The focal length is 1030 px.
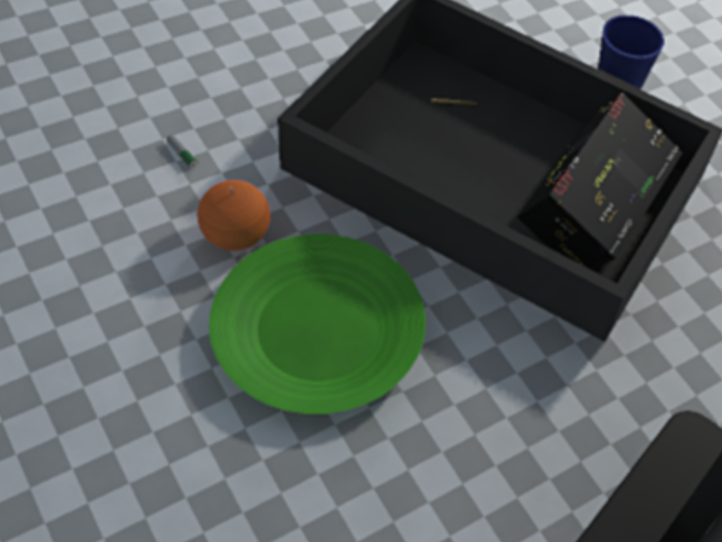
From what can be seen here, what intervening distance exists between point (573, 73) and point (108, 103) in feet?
1.630

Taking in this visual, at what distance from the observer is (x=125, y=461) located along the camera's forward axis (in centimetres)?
89.5

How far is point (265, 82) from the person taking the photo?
3.808 ft

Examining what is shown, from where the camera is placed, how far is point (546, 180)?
102.1 cm

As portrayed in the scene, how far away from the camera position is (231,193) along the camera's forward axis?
98.1cm

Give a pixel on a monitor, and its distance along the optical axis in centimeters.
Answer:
(665,473), 88.5 centimeters

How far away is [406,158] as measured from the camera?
1.099m

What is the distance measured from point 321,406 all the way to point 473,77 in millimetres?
462

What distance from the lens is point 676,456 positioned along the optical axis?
895mm

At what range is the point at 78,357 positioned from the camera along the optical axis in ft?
3.123

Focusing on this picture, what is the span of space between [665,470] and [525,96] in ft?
1.547

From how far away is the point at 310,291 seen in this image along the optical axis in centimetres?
99.5

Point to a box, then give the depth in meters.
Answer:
[601, 186], 0.984 meters

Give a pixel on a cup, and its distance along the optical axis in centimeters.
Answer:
(632, 42), 113.9 centimeters

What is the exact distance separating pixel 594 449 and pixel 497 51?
470 millimetres

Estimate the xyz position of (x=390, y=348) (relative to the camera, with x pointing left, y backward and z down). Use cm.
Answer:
(-2.8, -95.3, 7.1)

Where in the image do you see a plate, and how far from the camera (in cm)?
(317, 324), 97.3 cm

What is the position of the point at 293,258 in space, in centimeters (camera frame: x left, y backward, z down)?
(6.3, -100.5, -1.2)
